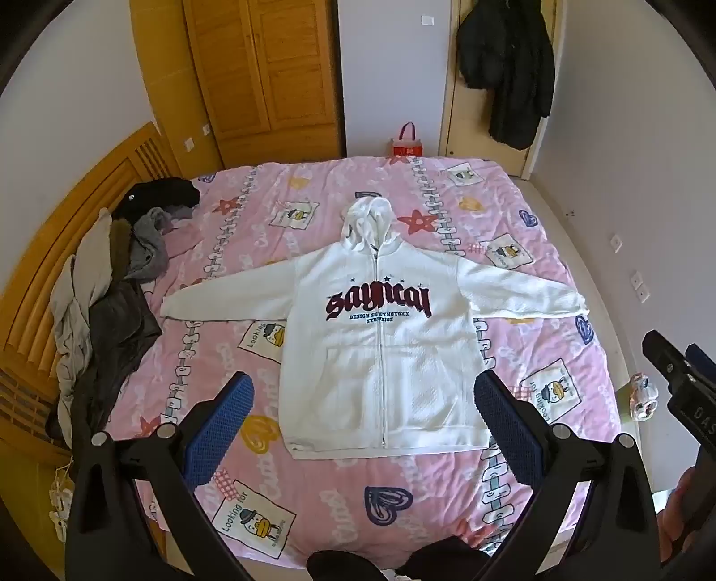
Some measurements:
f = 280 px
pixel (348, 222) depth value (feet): 3.4
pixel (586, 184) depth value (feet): 4.8
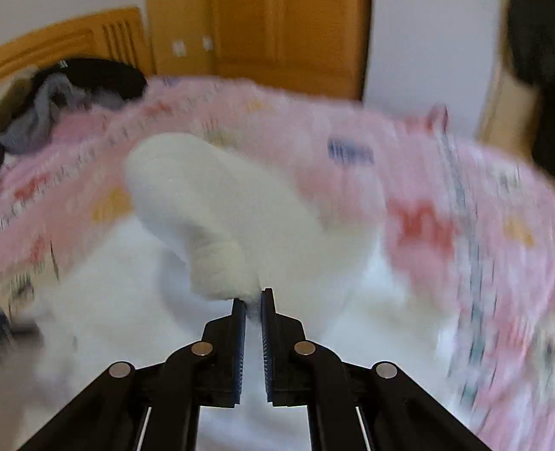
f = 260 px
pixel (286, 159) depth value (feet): 1.9
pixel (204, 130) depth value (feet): 2.2
